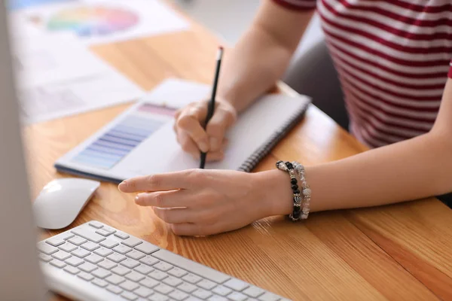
Q1. How far does the camera sit from the pencil @ column 212, row 98? Reply in plain English.
A1. It's about 1.002 metres away.

Q2. How far does the spiral notebook @ column 159, row 140 lie from the point of view of this shot? Reply in plain English.
A2. The camera is 1.007 metres from the spiral notebook @ column 159, row 140.

Q3. Order the spot at column 65, row 35 and the spot at column 292, row 167 by distance to the camera: which is closest? Reply in plain English.
A3. The spot at column 292, row 167, by the look of it.

Q4. distance from camera to the beaded bracelet @ column 294, row 187? Reply in plain English.
A4. Looks like 0.879 metres.

Q5. What depth would a depth sensor at the camera report for the spot at column 62, row 255? Reply in plain English.
A5. The camera is 0.805 metres from the spot at column 62, row 255.

